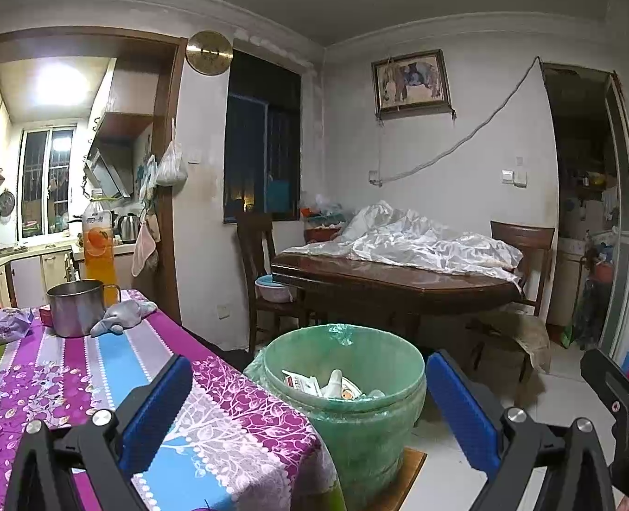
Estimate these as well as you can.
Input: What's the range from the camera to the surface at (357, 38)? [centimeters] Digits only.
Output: 201.5
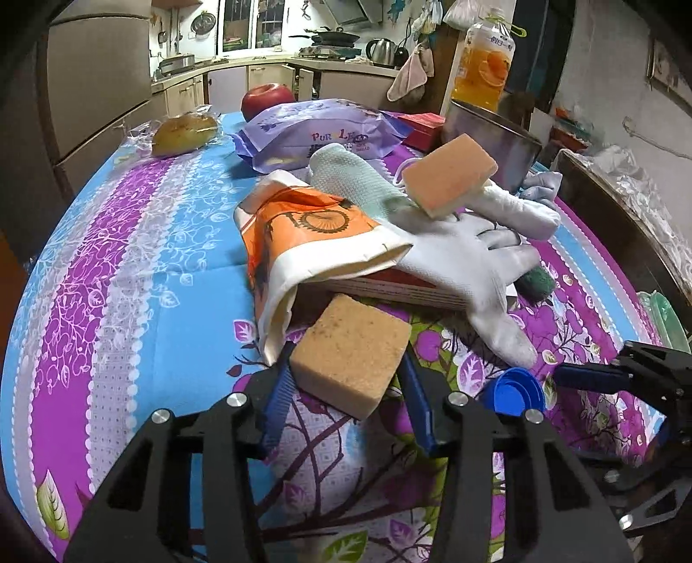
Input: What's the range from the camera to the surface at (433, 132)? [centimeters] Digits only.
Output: 30.3
